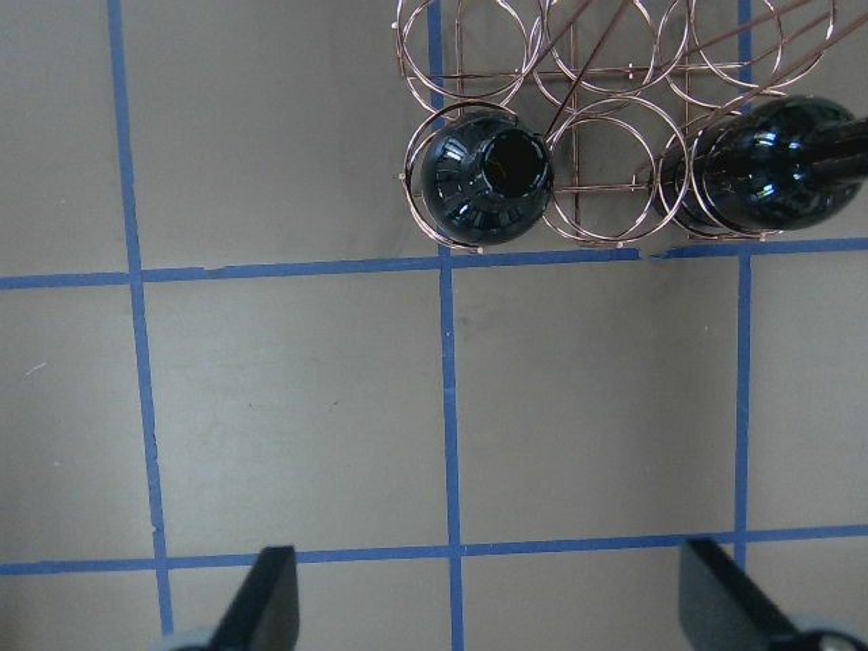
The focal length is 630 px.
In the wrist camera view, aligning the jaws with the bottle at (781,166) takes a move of 16 centimetres to the right and 12 centimetres up.
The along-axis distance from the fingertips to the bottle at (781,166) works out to 17 centimetres.
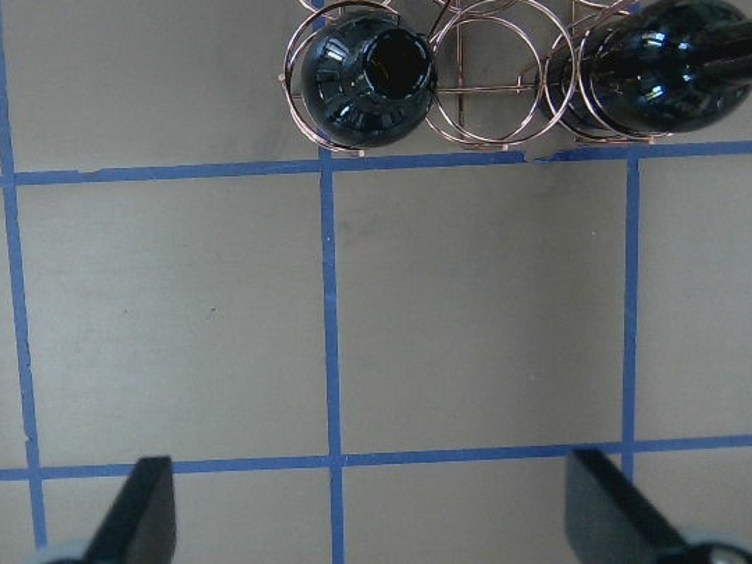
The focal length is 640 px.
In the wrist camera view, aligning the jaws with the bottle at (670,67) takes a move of 16 centimetres to the right and 12 centimetres up.
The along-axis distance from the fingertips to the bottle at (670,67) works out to 17 centimetres.
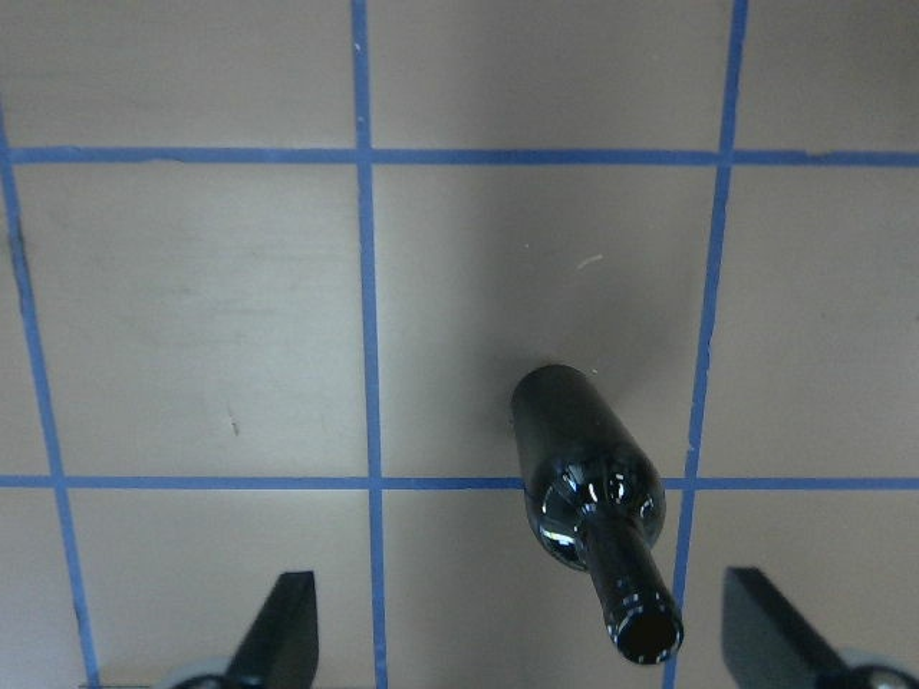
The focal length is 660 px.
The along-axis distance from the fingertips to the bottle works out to 16 centimetres.
